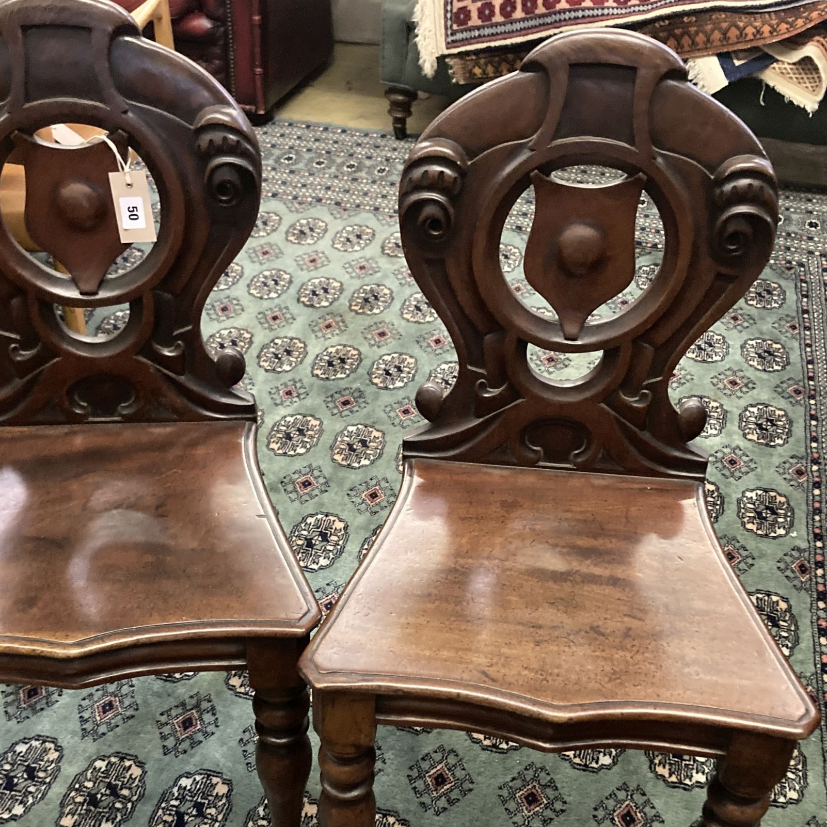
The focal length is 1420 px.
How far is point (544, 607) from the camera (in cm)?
126.2
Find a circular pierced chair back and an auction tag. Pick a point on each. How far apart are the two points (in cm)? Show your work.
Circular pierced chair back: at (582, 253), depth ≈ 130.1 cm
Auction tag: at (132, 206), depth ≈ 137.7 cm
Offset across the image ≈ 42.6 cm
Depth offset = 137.7 - 130.1 = 7.6 cm
Total distance = √(offset across the image² + depth offset²) = √(42.6² + 7.6²) = 43.3 cm
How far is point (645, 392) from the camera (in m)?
1.360
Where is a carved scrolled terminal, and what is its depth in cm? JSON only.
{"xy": [743, 210], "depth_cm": 124.7}
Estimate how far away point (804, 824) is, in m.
1.487
